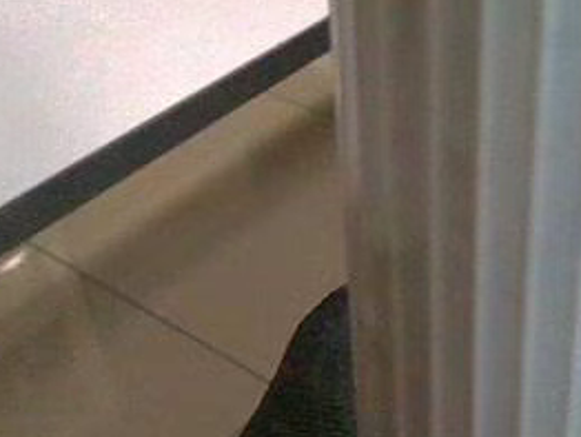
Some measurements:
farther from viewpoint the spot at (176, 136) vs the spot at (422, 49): spot at (176, 136)
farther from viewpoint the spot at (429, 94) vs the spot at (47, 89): spot at (47, 89)
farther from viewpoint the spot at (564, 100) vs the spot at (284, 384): spot at (284, 384)
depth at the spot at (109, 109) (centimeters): 33.8
